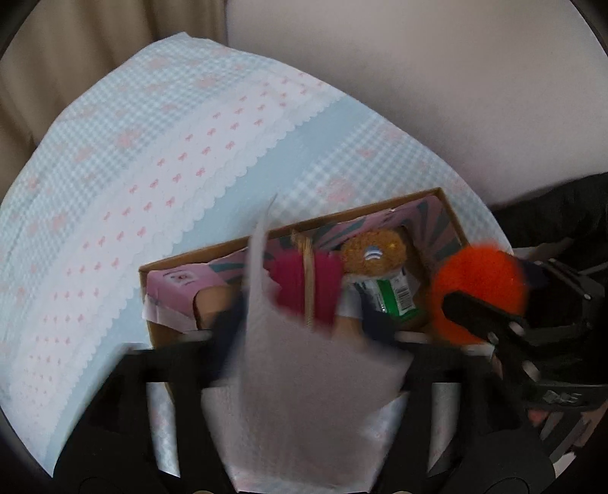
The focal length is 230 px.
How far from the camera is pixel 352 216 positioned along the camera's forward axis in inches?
8.08

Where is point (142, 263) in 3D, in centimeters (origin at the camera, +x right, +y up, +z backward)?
(-21.6, -3.9, -25.9)

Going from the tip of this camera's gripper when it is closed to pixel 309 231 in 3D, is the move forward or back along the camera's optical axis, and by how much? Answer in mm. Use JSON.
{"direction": "forward", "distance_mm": 73}

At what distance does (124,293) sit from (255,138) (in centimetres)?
29.9

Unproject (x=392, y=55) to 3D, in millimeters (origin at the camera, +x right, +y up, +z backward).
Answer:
(194, 396, -382)

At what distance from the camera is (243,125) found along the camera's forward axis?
13.47 inches

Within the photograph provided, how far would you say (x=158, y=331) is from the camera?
0.17 metres

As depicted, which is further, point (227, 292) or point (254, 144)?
point (254, 144)

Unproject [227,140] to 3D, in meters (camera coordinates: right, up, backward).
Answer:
(-0.119, 0.146, -0.331)

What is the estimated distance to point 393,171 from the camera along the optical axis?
1.155ft

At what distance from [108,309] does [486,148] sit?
2.540ft

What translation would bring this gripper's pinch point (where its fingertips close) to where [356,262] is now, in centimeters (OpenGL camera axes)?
(5.0, 0.8, -9.2)

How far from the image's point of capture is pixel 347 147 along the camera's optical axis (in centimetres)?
35.4

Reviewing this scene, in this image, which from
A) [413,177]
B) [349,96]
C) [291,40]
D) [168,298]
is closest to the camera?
[168,298]

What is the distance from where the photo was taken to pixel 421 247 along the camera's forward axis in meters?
0.28

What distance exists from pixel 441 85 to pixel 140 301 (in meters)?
0.66

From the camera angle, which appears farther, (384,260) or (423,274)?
(423,274)

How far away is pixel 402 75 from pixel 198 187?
484mm

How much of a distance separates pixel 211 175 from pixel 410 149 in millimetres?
342

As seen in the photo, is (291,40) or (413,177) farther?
(291,40)

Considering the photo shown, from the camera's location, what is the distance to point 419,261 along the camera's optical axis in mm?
294

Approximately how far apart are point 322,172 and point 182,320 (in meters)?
0.26

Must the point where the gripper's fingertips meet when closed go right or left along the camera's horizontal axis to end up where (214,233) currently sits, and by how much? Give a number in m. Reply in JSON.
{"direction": "left", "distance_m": 0.115}

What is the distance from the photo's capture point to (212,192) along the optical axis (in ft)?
0.99

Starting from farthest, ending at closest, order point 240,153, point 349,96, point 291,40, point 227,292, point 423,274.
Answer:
point 291,40
point 349,96
point 240,153
point 423,274
point 227,292

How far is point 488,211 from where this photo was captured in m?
0.36

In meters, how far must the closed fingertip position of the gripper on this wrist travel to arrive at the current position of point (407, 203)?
0.15
